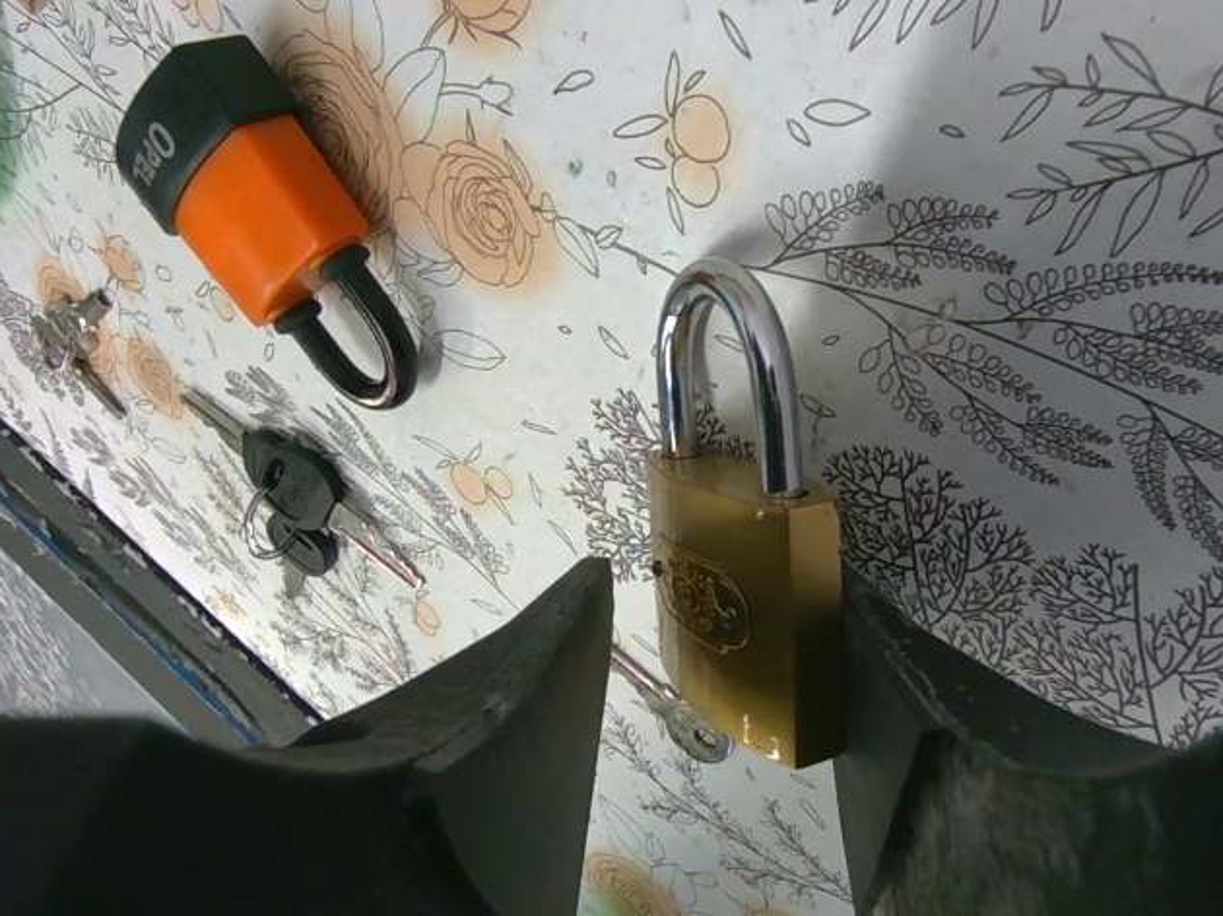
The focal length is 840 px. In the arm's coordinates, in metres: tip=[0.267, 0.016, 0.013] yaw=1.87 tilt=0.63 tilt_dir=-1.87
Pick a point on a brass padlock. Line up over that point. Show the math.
Brass padlock: pixel (750, 577)
Spot straight below the gripper: (715, 578)
Gap right in the picture: about 0.014 m
Gap up in the picture: about 0.015 m
Picture right, in the arm's axes = (cos(yaw), sin(yaw)) = (cos(1.87), sin(1.87)) = (-0.295, 0.956)
Picture up, in the arm's axes = (-sin(yaw), cos(yaw)) = (-0.956, -0.295)
Move = gap right * picture right + gap up * picture up = 0.014 * (-0.295, 0.956) + 0.015 * (-0.956, -0.295) = (-0.018, 0.009) m
Goal = tip + move = (0.267, 0.016) + (-0.018, 0.009) = (0.249, 0.025) m
Length of the move = sqrt((-0.018)^2 + 0.009^2) = 0.02012 m
Already lined up (within 0.02 m)? 0.02012 >= 0.02, so no
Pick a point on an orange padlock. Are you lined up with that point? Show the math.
Orange padlock: pixel (224, 165)
Spot straight below the gripper: (715, 578)
Gap right in the picture: about -0.102 m
Gap up in the picture: about 0.063 m
Picture right, in the arm's axes = (cos(yaw), sin(yaw)) = (cos(1.87), sin(1.87)) = (-0.295, 0.956)
Picture up, in the arm's axes = (-sin(yaw), cos(yaw)) = (-0.956, -0.295)
Move = gap right * picture right + gap up * picture up = -0.102 * (-0.295, 0.956) + 0.063 * (-0.956, -0.295) = (-0.030, -0.116) m
Goal = tip + move = (0.267, 0.016) + (-0.030, -0.116) = (0.237, -0.100) m
Length of the move = sqrt((-0.030)^2 + (-0.116)^2) = 0.120 m
Lined up (within 0.02 m)? 0.120 >= 0.02, so no
